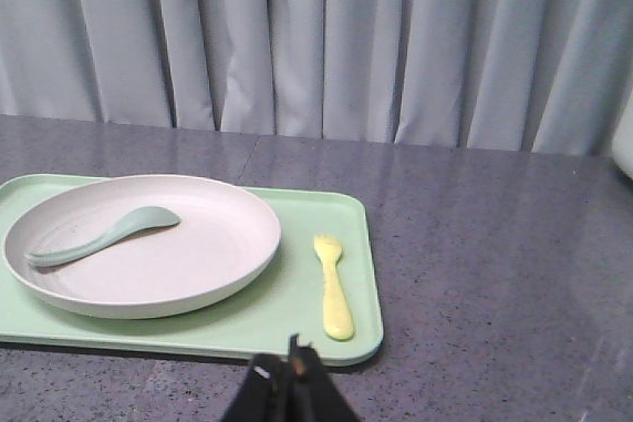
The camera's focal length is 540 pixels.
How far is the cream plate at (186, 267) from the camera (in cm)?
42.6
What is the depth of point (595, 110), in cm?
74.1
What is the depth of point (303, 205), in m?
0.585
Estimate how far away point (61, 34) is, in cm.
77.2
